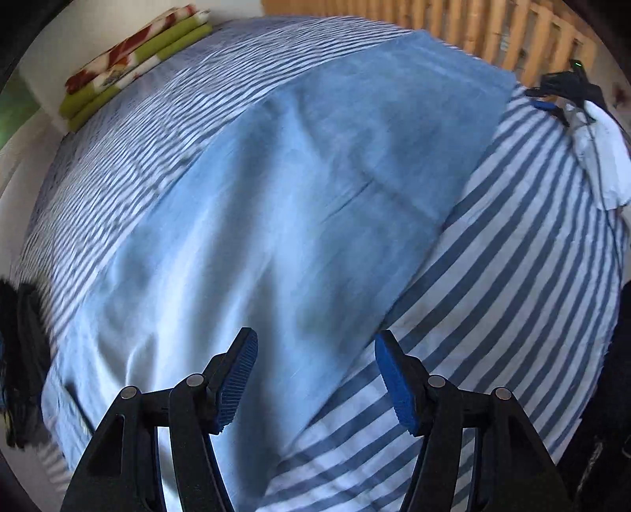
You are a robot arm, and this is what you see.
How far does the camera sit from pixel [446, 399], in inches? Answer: Looks like 2.3 inches.
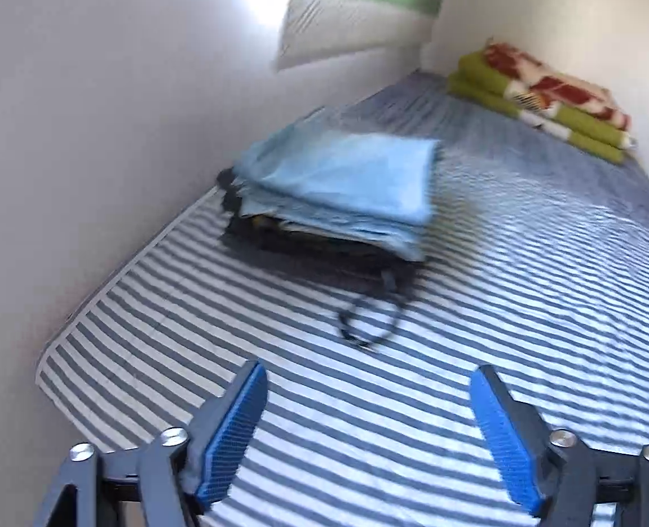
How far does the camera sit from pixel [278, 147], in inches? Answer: Looks like 17.8 inches.
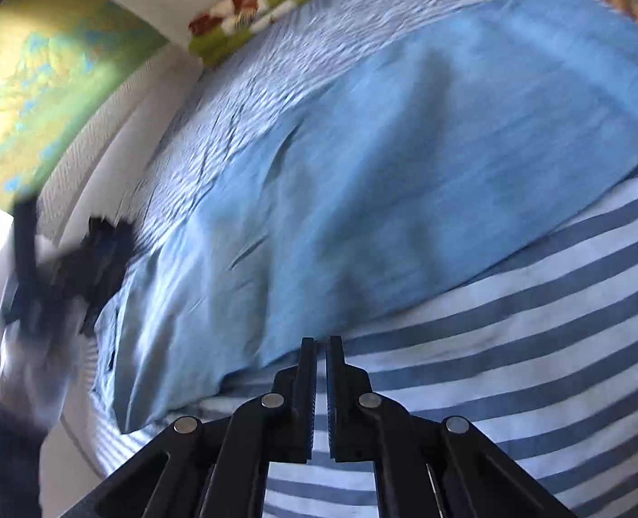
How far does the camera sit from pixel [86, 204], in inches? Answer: Looks like 31.6 inches.
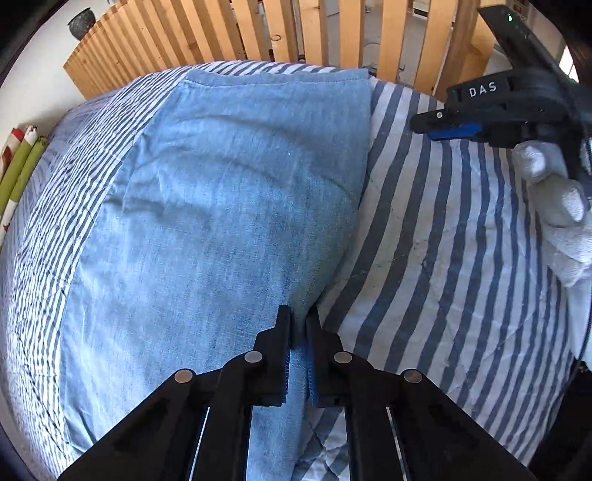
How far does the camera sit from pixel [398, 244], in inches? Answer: Looks like 5.5 inches.
